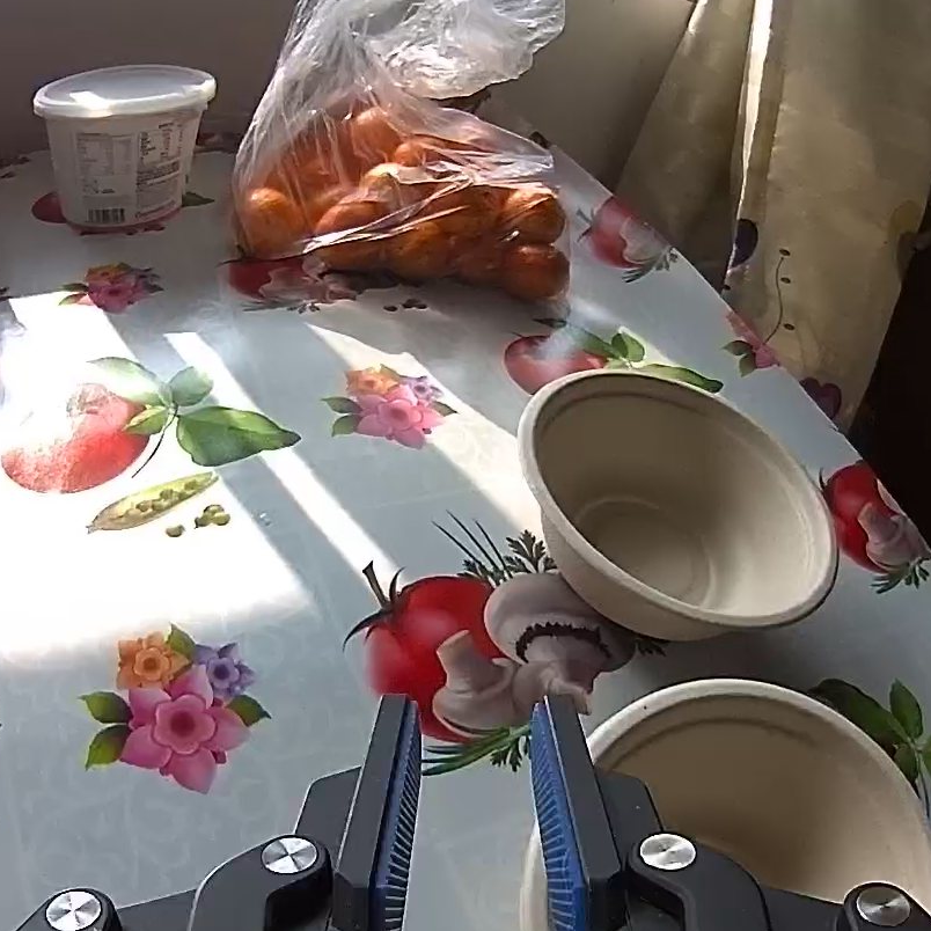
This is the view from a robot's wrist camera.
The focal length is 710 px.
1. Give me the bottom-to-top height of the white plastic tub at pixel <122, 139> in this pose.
3 inches
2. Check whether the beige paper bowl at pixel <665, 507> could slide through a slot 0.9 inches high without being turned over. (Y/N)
N
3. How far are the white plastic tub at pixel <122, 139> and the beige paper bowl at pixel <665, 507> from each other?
14 inches
